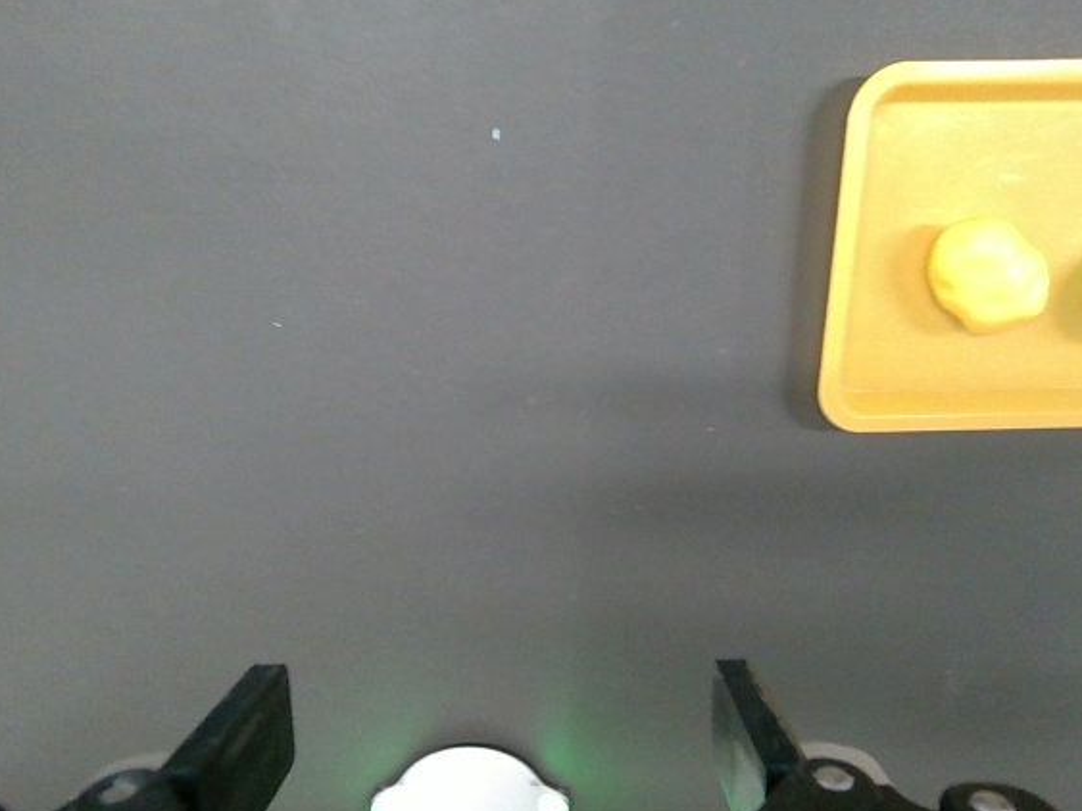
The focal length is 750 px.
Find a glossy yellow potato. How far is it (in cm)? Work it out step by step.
Position in the image: (988, 273)
Endpoints: (967, 219), (1008, 325)
Apparent size = √((1008 - 967)² + (325 - 219)²) = 114 px
True size ≈ 8.1 cm
Depth = focal length · true size / apparent size = 750 · 8.1 / 114 = 53.3 cm
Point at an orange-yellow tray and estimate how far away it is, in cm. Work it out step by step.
Position in the image: (1048, 145)
Endpoints: (989, 62), (989, 427)
Apparent size = 427 - 62 = 365 px
True size ≈ 26.5 cm
Depth = focal length · true size / apparent size = 750 · 26.5 / 365 = 54.5 cm
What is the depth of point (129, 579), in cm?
63.5
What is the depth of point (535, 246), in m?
0.55
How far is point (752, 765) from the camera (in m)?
0.12
